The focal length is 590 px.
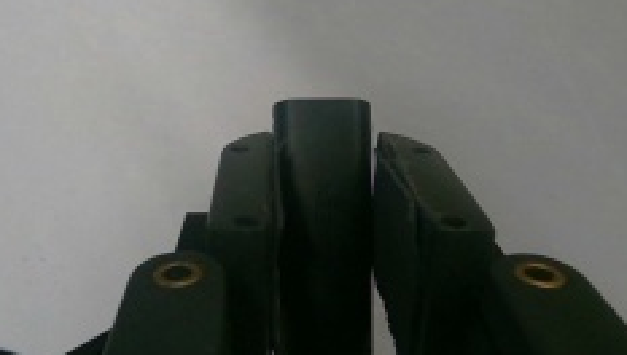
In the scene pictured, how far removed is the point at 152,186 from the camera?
143 millimetres

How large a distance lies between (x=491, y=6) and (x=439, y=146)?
56 millimetres

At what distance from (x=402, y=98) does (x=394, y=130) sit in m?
0.011

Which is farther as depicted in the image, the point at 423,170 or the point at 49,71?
the point at 49,71

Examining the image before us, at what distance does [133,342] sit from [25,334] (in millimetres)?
81

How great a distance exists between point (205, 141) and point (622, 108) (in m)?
0.115

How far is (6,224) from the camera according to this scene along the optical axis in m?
0.134

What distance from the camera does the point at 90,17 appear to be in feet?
0.552

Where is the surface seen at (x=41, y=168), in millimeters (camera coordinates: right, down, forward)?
(-68, -2, 142)

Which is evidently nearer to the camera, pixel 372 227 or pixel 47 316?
pixel 372 227

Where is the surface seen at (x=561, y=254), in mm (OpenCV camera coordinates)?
(58, 18, 142)

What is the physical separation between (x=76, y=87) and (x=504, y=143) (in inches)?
4.55

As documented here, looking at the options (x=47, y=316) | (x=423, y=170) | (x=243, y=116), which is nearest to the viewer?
(x=423, y=170)

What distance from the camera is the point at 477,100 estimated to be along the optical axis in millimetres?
164

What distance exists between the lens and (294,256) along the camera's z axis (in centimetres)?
9.1

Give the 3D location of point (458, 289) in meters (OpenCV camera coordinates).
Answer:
(0.018, 0.014, 0.074)

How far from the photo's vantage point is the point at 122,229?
13.6 centimetres

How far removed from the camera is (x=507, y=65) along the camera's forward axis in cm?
17.1

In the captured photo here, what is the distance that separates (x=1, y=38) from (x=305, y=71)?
0.287 feet

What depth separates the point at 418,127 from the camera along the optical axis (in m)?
0.158

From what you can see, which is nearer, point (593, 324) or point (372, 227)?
point (593, 324)

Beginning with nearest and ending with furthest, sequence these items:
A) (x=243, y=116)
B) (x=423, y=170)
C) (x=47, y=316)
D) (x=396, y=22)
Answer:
1. (x=423, y=170)
2. (x=47, y=316)
3. (x=243, y=116)
4. (x=396, y=22)

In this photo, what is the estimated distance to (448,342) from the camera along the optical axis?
2.99 inches
